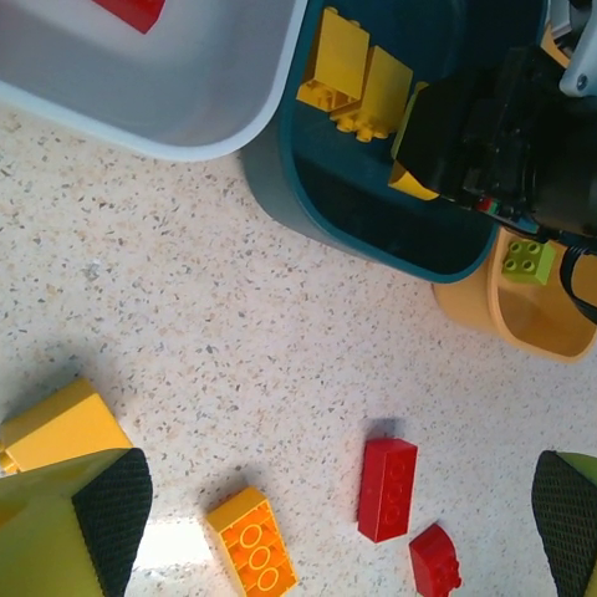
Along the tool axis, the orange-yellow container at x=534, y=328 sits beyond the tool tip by 30.2 centimeters.
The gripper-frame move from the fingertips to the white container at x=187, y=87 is 8.0 centimeters to the left, 5.7 centimeters up and 19.7 centimeters forward.
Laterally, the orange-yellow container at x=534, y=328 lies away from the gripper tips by 16.9 centimeters to the right.
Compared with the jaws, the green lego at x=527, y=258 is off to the right.
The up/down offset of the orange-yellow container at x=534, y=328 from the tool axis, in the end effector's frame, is 14.5 centimeters down.
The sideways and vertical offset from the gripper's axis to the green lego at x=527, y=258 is 15.4 centimeters to the right and 8.0 centimeters down.
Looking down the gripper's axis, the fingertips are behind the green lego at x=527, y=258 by 30.8 centimeters.
